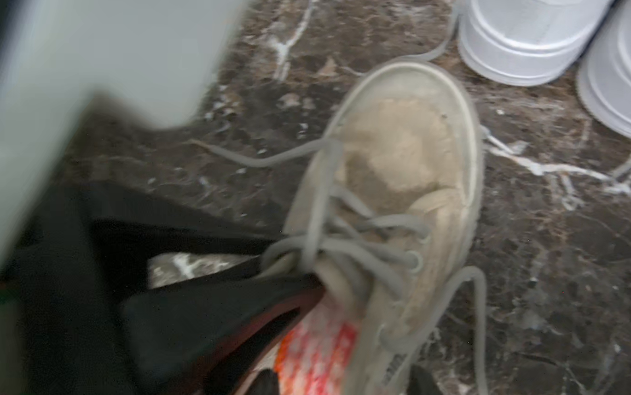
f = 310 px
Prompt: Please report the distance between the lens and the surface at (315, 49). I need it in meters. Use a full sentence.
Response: In this image, the depth of the surface at (315, 49) is roughly 0.238m.

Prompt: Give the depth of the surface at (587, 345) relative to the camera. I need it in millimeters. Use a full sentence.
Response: The camera sees the surface at (587, 345) at a depth of 154mm.

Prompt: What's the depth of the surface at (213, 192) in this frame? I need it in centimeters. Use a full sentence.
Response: Along the camera's viewing axis, the surface at (213, 192) is 22.9cm out.

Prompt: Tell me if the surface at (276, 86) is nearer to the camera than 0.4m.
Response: yes

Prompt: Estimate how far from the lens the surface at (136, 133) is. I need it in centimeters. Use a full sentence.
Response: In camera coordinates, the surface at (136, 133) has a depth of 25.7cm.

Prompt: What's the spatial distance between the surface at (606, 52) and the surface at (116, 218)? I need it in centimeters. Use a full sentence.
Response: In the real scene, the surface at (606, 52) and the surface at (116, 218) are separated by 23.4cm, point to point.

